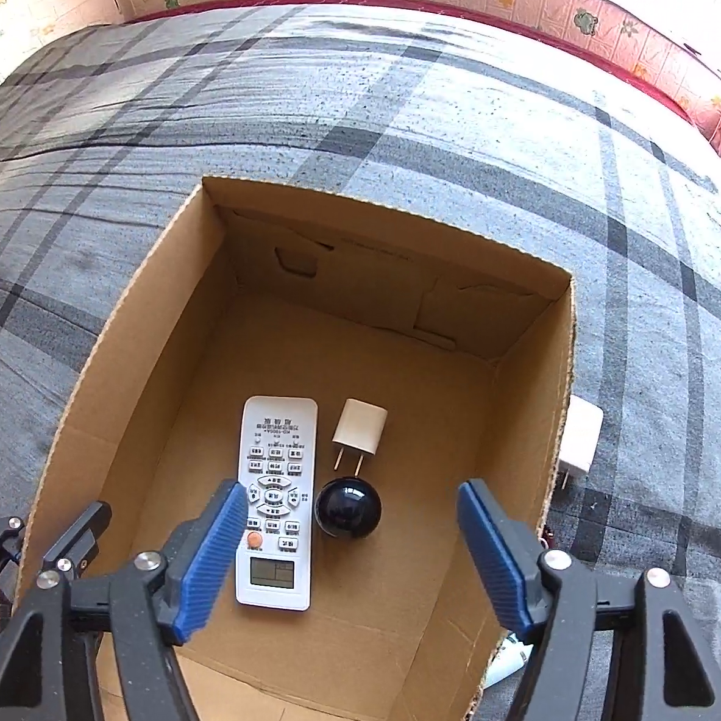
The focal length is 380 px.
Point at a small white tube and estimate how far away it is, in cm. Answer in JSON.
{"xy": [508, 659], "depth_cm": 18.2}
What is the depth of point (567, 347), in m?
0.152
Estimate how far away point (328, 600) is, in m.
0.213
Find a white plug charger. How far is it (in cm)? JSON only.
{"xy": [360, 428], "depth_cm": 22.3}
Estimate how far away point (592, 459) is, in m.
0.242
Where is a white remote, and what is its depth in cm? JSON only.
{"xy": [277, 501], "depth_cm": 21.2}
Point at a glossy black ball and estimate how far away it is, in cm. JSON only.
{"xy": [348, 508], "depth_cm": 19.8}
